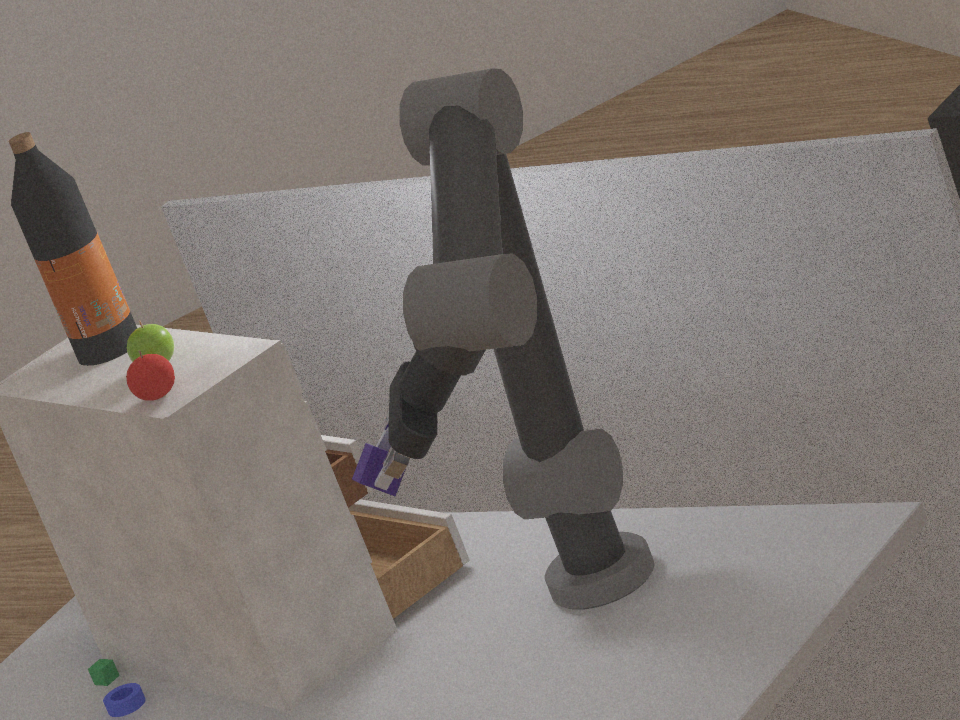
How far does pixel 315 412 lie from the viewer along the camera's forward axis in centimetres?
553.1

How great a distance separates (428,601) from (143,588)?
37.3cm

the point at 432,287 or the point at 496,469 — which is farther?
the point at 496,469

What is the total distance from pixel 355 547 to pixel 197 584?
210mm

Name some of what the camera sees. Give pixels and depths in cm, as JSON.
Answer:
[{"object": "bottle", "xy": [69, 255], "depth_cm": 475.9}]

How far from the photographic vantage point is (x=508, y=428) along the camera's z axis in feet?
17.50

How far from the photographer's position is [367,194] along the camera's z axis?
5246 mm

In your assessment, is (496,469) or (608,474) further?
(496,469)

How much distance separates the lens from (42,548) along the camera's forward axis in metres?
7.24

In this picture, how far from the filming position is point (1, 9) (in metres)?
7.83

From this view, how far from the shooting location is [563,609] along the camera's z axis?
4.71 meters

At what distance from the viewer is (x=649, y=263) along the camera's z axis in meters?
5.03

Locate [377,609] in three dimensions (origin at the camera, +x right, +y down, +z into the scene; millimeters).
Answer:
(-133, 323, 4803)

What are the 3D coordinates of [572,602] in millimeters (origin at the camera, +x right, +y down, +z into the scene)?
(117, 306, 4692)

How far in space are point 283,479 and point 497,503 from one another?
0.79 meters

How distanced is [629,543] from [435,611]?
0.28 meters

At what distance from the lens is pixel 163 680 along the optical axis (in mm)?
4926

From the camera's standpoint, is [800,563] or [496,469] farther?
[496,469]
